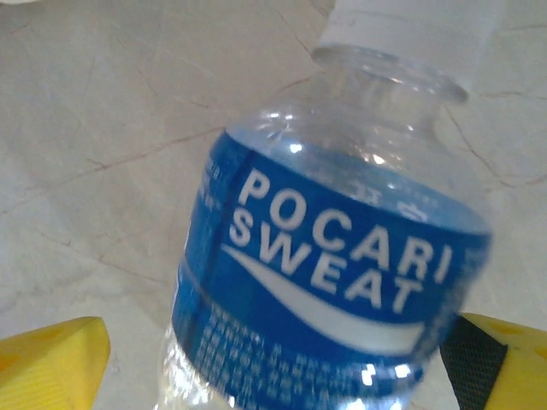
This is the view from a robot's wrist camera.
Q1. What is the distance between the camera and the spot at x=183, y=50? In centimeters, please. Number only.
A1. 10.7

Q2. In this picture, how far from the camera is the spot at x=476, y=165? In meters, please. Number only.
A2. 0.101

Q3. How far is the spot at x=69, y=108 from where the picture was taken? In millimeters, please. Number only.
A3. 120

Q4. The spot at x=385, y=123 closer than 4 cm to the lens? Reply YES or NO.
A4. NO.

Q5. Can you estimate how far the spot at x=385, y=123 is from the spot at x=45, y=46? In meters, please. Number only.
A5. 0.117

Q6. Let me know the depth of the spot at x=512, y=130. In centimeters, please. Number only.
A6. 9.6

